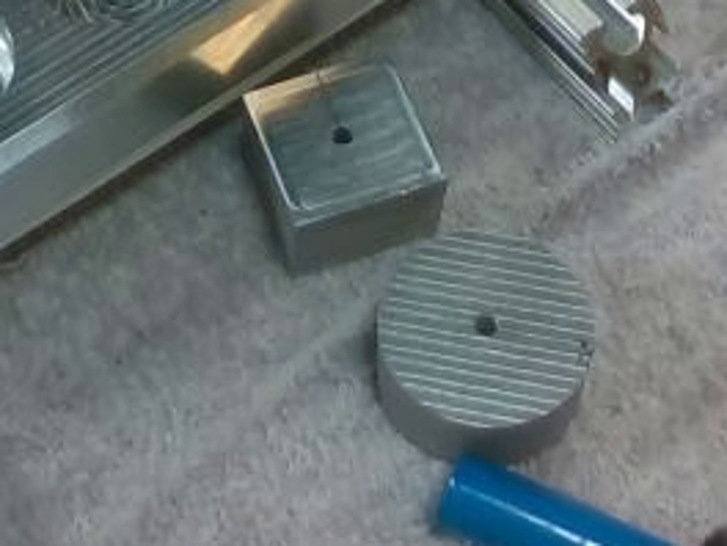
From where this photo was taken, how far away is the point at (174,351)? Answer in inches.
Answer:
16.3 inches
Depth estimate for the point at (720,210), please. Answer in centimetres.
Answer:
43.2 centimetres
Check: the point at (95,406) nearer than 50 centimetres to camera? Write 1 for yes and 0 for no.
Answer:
1
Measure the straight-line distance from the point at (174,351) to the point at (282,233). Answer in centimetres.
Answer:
4.0 centimetres
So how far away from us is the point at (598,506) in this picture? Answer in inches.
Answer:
15.7 inches
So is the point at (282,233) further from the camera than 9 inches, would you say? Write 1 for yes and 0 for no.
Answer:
1
